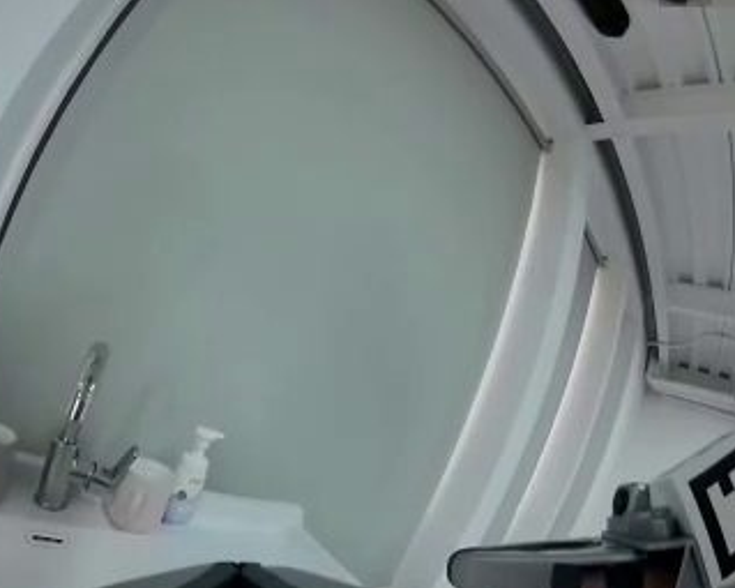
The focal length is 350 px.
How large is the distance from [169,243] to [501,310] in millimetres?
1305

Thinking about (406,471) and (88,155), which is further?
(406,471)

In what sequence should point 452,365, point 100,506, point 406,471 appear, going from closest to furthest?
point 100,506 → point 406,471 → point 452,365

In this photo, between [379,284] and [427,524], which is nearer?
[379,284]

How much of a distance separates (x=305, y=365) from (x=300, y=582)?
760 millimetres

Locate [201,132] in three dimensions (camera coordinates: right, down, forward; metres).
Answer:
(-0.313, -0.355, 0.673)

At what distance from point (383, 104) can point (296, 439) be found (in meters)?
0.97

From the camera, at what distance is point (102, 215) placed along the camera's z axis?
0.53 m

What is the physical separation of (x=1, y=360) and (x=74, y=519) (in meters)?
0.34

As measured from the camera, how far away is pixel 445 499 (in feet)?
4.21

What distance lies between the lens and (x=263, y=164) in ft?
2.52

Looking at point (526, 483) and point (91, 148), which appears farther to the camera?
point (526, 483)

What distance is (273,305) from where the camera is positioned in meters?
0.77

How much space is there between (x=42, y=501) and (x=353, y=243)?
871mm

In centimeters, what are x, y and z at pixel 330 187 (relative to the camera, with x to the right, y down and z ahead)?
(-8.2, -26.4, 89.7)

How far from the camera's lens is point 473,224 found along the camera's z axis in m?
1.36

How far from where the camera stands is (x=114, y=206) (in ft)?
1.78

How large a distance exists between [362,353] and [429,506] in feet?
2.55

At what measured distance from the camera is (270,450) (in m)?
0.75

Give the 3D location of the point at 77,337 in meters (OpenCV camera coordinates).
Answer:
(-0.506, 0.050, 0.474)

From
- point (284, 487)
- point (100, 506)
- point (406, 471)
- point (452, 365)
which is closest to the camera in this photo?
point (100, 506)

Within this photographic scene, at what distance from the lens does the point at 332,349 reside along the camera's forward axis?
2.902 feet

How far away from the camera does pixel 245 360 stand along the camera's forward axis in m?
0.71
